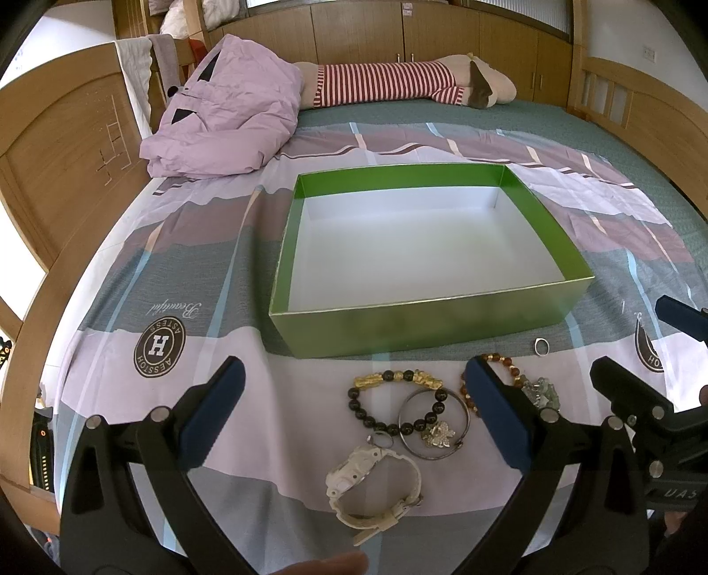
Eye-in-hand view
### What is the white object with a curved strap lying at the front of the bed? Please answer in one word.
Watch

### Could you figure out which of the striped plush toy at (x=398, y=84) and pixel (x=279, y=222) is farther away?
striped plush toy at (x=398, y=84)

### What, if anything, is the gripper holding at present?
The gripper is not holding anything.

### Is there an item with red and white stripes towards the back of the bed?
Yes, an item with red and white stripes lies towards the back of the bed.

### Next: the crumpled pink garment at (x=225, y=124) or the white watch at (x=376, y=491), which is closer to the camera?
white watch

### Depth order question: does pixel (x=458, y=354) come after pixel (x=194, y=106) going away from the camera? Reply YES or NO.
NO

